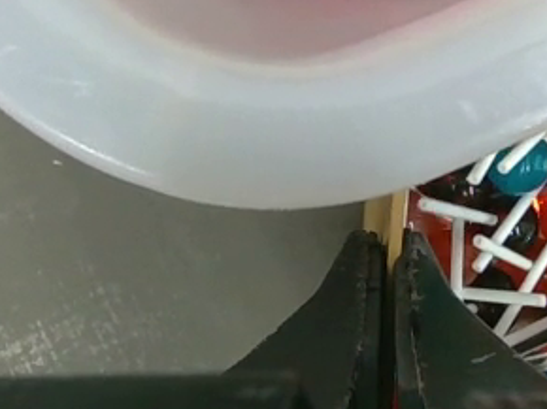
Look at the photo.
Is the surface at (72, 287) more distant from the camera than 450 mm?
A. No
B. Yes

A.

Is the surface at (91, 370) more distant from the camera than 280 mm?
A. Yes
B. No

B.

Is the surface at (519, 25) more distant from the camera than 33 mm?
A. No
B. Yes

B.

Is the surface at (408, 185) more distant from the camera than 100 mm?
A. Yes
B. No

B.

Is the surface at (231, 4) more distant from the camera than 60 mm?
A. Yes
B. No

A.

